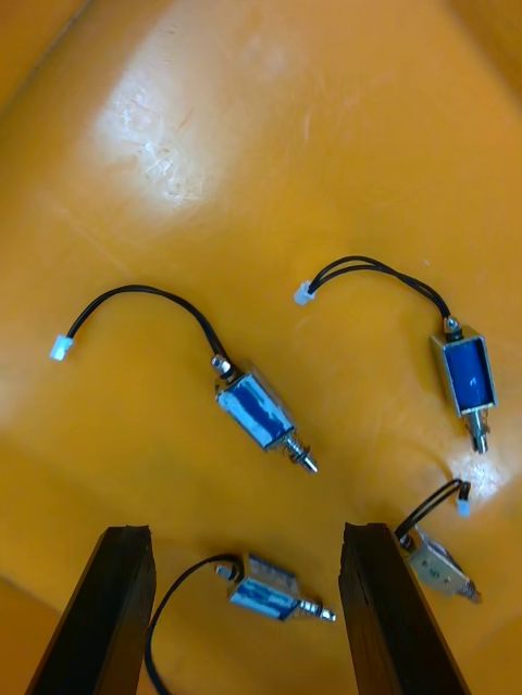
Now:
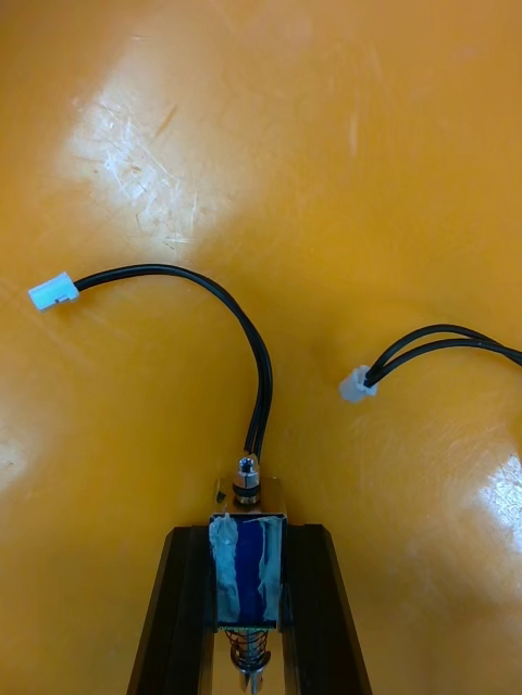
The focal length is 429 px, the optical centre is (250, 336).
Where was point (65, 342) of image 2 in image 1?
[120, 263]
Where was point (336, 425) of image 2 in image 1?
[292, 319]
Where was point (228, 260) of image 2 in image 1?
[225, 211]
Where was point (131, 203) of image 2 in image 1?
[162, 173]
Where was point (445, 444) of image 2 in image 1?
[360, 333]
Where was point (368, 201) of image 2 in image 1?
[314, 174]
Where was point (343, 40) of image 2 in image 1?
[301, 66]
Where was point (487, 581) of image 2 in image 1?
[385, 421]
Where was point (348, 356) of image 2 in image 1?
[300, 275]
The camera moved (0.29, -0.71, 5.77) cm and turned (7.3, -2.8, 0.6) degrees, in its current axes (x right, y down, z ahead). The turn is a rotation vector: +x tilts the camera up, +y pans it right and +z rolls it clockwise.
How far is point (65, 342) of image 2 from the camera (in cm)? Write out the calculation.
Same point in image 1: (120, 263)
Lens distortion: small
With the camera's turn undone = (120, 263) rotated by (-7.3, 2.8, -0.6) degrees = (144, 320)
Shift in x = 144 − 65 = 79 px
Pixels from centre = 144 − 250 = -106 px
Depth = (focal length × move right − pixels from centre × move ahead) / shift = (429 × 0.29 − (-106) × 5.77) / 79 = (124.41 − (-611.62)) / 79 = 736.03 / 79 = 9.3 cm
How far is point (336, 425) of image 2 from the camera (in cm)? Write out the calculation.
Same point in image 1: (292, 319)
Lens distortion: small
With the camera's turn undone = (292, 319) rotated by (-7.3, 2.8, -0.6) degrees = (314, 373)
Shift in y = 373 − 425 = -52 px
Pixels from centre = 373 − 336 = 37 px
Depth = (focal length × move down − pixels from centre × move ahead) / shift = (429 × (-0.71) − 37 × 5.77) / (-52) = (-304.59 − 213.49) / (-52) = -518.08 / (-52) = 10.0 cm
